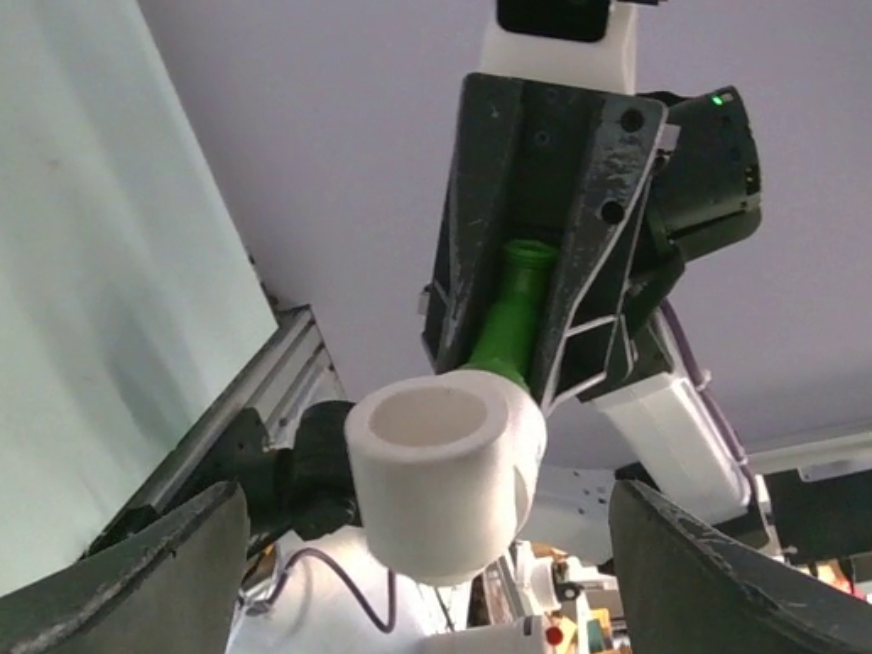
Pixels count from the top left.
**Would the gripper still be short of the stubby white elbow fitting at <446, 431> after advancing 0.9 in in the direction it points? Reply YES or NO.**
NO.

